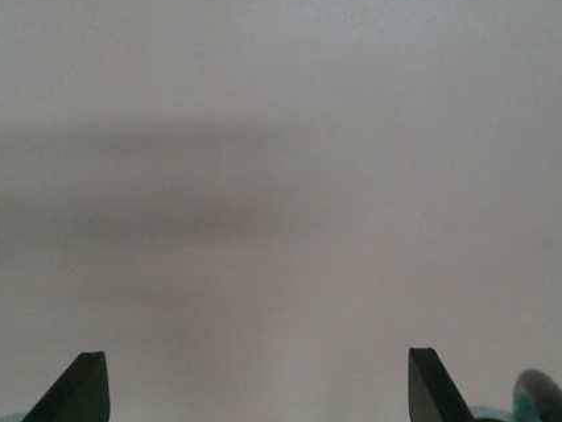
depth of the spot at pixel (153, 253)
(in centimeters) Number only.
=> 61.8
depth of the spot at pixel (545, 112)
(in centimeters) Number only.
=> 56.2
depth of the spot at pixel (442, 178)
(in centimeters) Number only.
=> 58.7
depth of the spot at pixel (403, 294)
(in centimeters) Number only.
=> 63.0
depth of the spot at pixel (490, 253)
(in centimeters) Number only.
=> 61.3
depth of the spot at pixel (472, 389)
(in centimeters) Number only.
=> 66.9
